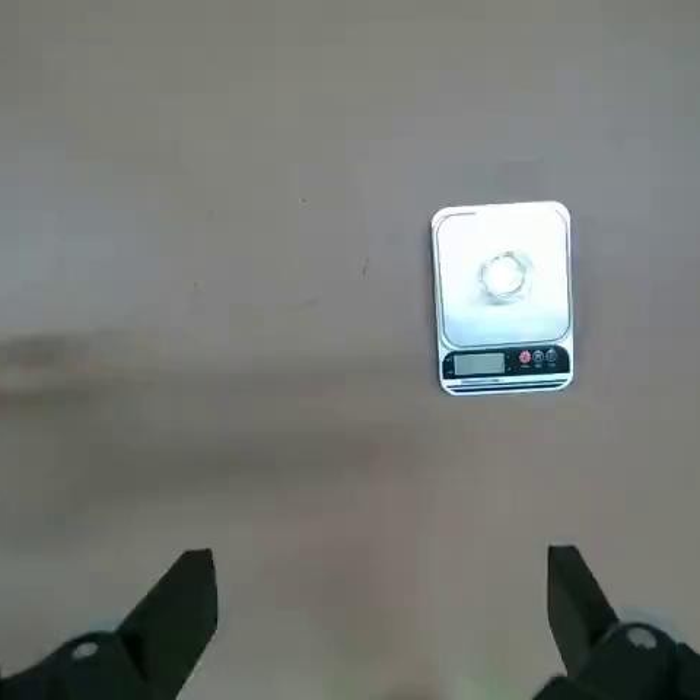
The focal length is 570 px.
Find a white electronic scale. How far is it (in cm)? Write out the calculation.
Pixel: (458, 314)
Opposite edges: (499, 205), (508, 393)
Size in pixels = sqrt((508 - 499)^2 + (393 - 205)^2) = 188 px
True size: about 20.3 cm
Depth = focal length * true size / size in pixels = 570 * 20.3 / 188 = 61.5 cm
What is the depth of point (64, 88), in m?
0.60
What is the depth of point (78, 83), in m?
0.60
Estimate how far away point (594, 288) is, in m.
0.63
